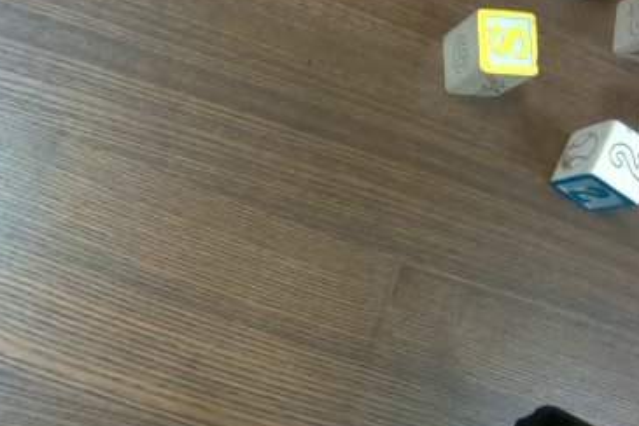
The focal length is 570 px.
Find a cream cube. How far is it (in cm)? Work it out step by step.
Pixel: (608, 162)
Endpoints: (586, 207), (626, 127)
Apparent size = √((626 - 586)² + (207 - 127)²) = 89 px
Physical size ≈ 4.1 cm
Depth = focal length · physical size / apparent size = 570 · 4.1 / 89 = 26.3 cm
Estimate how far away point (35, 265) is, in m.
0.237
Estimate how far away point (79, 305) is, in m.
0.239
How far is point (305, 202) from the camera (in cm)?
26.2
